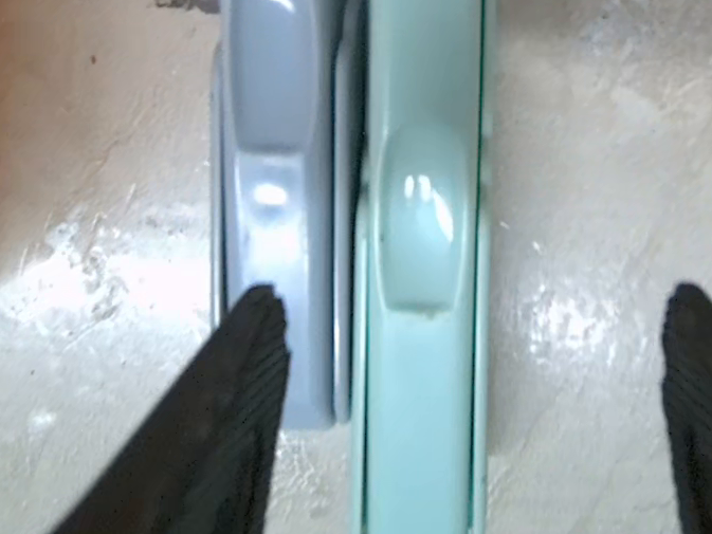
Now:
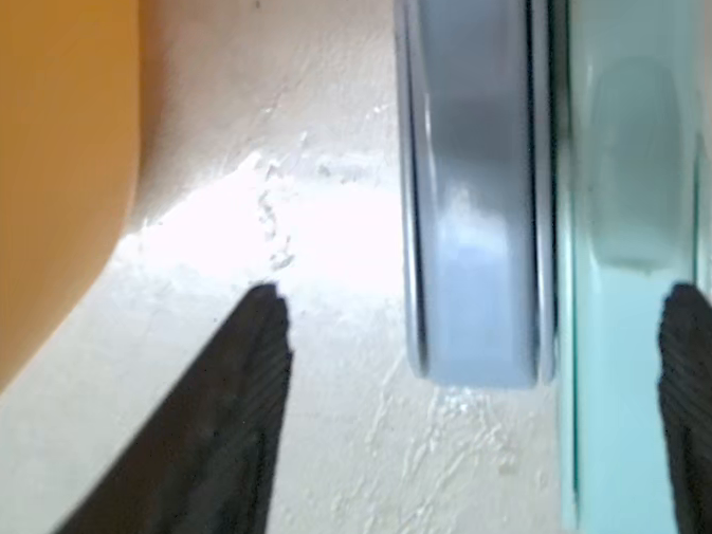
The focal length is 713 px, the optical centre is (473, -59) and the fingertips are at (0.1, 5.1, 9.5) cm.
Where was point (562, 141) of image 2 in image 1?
[361, 195]
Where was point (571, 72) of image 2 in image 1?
[369, 133]
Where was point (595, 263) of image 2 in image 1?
[385, 309]
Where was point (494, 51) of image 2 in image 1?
[299, 113]
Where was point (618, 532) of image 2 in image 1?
out of view
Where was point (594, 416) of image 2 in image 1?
[384, 454]
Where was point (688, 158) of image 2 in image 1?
[468, 210]
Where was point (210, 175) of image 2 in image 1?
[35, 226]
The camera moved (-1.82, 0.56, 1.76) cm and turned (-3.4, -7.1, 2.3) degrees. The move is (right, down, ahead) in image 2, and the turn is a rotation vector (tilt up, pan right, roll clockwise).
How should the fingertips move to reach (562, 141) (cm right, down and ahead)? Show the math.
Match in image 1: (361, 195)
Lens distortion: small
With the camera's turn undone = (361, 195) rotated by (3.4, 7.1, -2.3) degrees = (461, 148)
Shift in x = 461 − 562 = -101 px
Pixels from centre = 461 − 473 = -12 px
Depth = (focal length × move right − pixels from centre × move ahead) / shift = (713 × (-1.82) − (-12) × 1.76) / (-101) = (-1297.66 − (-21.12)) / (-101) = -1276.54 / (-101) = 12.6 cm
Right of the camera ≈ 1.6 cm
Down from the camera ≈ 3.3 cm
From the fingertips = (right, down, depth) − fingertips = (1.6, 3.3, 12.6) − (0.1, 5.1, 9.5) = (1.5, -1.8, 3.1) cm
Between the fingers? no
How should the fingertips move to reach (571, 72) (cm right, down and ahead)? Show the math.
Match in image 1: (369, 133)
Lens distortion: small
With the camera's turn undone = (369, 133) rotated by (3.4, 7.1, -2.3) degrees = (466, 89)
Shift in x = 466 − 571 = -105 px
Pixels from centre = 466 − 473 = -7 px
Depth = (focal length × move right − pixels from centre × move ahead) / shift = (713 × (-1.82) − (-7) × 1.76) / (-105) = (-1297.66 − (-12.32)) / (-105) = -1285.34 / (-105) = 12.2 cm
Right of the camera ≈ 1.7 cm
Down from the camera ≈ 2.1 cm
From the fingertips = (right, down, depth) − fingertips = (1.7, 2.1, 12.2) − (0.1, 5.1, 9.5) = (1.6, -3.0, 2.7) cm
Between the fingers? no
